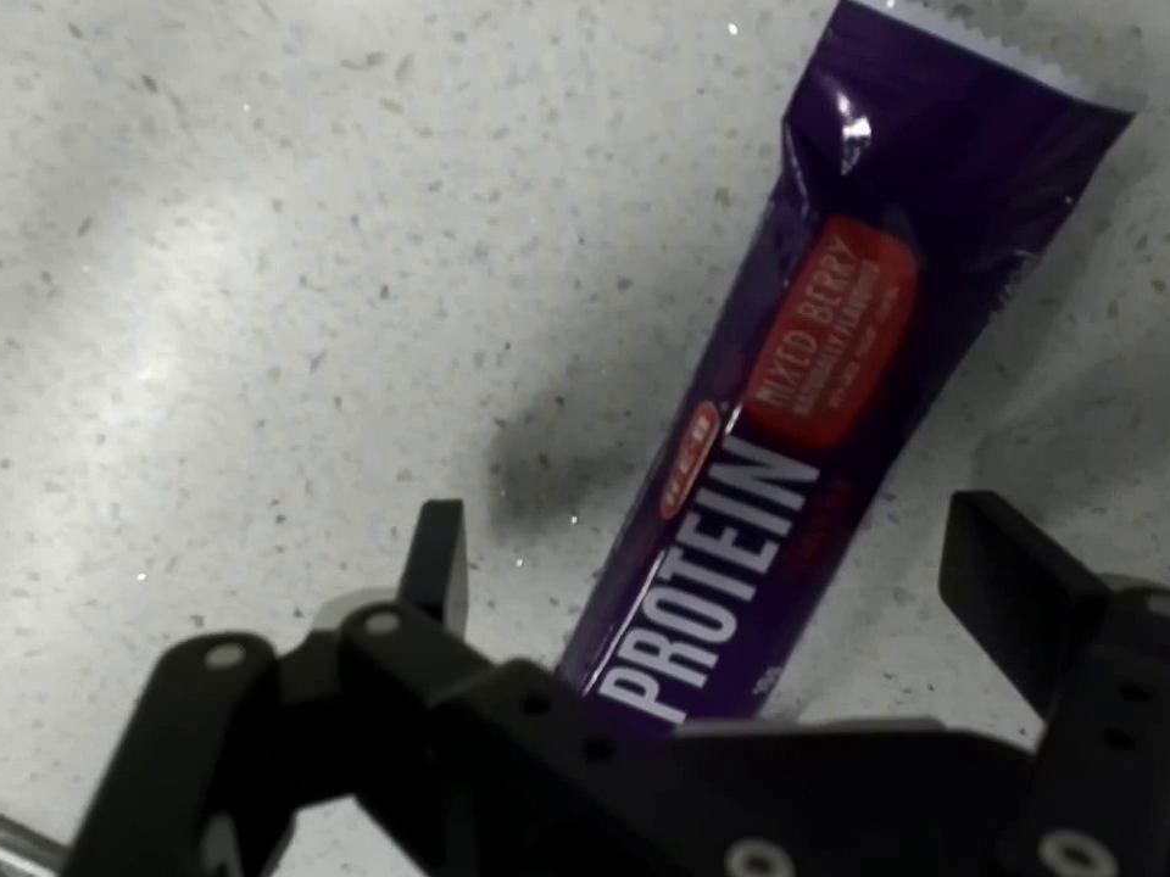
How far should the jaws open to grab the red label at pixel (841, 355) (inches)? Number only.
0.8
Tell me how long the red label at pixel (841, 355) is, end to end. I need it in inches. Number only.
1.4
Tell me the distance between the speckled white countertop at pixel (113, 243) and the red label at pixel (841, 355). I need it in inches. Number only.
5.0
I'd like the distance from the camera to the red label at pixel (841, 355). I need it in inches. Number only.
5.6
